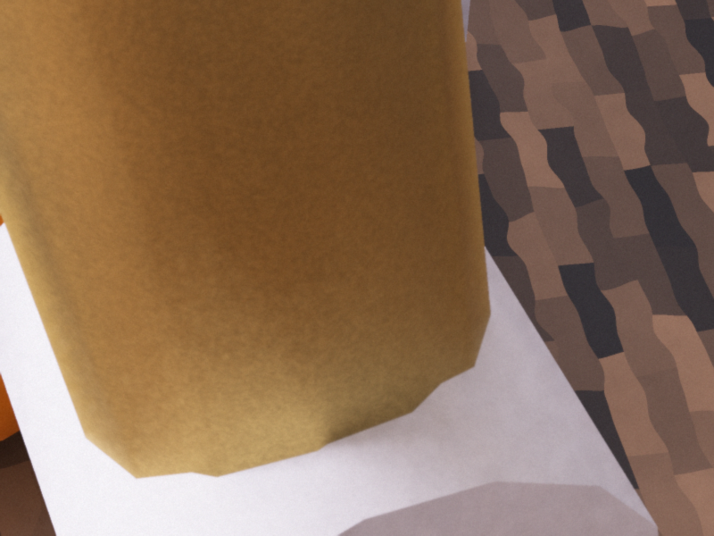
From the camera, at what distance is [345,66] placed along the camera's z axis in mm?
213

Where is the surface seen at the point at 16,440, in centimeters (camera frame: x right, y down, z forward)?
(-8.9, 4.5, 49.1)

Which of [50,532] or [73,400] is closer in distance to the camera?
[73,400]

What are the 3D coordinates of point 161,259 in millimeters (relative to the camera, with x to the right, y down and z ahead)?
(-24, -1, 228)

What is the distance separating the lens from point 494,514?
261mm

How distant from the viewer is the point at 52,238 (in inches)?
9.22

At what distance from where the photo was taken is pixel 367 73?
216mm

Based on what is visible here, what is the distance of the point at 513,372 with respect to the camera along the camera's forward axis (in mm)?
279

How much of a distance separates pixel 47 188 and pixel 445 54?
0.169 feet

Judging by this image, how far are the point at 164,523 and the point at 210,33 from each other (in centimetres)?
9.0

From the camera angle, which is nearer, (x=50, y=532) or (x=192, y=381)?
(x=192, y=381)

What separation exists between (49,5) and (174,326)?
53mm

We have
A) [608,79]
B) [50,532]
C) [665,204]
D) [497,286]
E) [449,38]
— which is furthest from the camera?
[608,79]

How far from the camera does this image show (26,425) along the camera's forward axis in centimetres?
30.9

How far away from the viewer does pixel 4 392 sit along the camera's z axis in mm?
456

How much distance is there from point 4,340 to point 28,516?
0.17 meters

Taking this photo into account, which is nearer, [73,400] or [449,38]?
[449,38]

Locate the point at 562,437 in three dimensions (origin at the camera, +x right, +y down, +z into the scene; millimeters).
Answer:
(30, 24, 272)

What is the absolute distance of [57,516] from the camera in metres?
0.30

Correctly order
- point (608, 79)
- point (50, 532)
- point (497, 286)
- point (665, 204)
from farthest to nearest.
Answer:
point (608, 79), point (665, 204), point (50, 532), point (497, 286)

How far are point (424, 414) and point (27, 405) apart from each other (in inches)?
3.04

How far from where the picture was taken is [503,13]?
626 mm

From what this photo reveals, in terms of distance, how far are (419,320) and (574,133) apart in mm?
339
